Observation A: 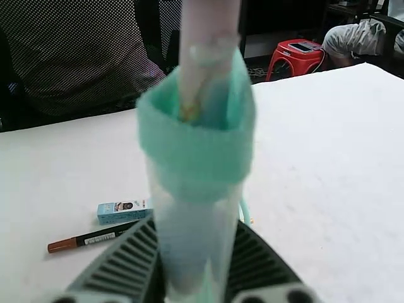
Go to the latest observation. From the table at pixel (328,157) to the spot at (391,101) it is 10.2 inches.
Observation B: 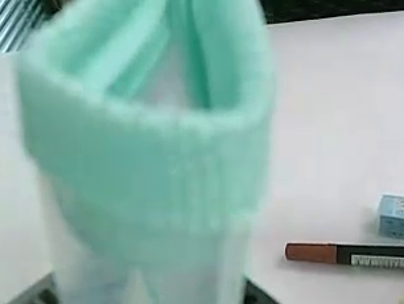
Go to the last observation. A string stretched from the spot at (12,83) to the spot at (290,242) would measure 11.3 inches.
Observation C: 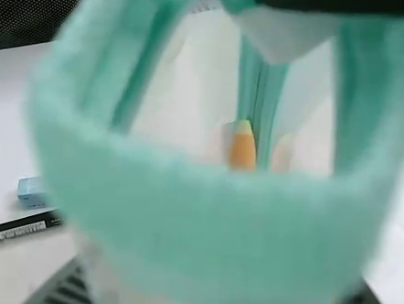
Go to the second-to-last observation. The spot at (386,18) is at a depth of 18.7 inches.
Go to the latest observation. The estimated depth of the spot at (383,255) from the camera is 10.9 inches.
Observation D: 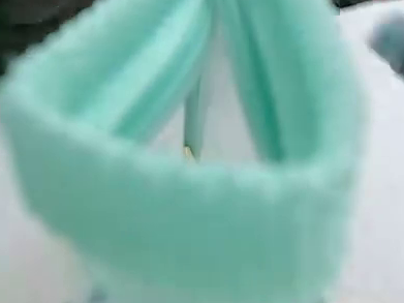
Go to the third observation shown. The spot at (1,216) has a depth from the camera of 11.1 inches.
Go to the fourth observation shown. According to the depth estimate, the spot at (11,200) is 14.4 inches from the camera.
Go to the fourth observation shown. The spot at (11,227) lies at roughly 13.6 inches from the camera.
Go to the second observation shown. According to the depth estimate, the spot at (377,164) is 14.2 inches from the camera.
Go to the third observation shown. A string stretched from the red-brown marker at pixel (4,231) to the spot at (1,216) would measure 0.8 inches.
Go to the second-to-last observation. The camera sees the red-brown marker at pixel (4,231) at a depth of 10.5 inches.
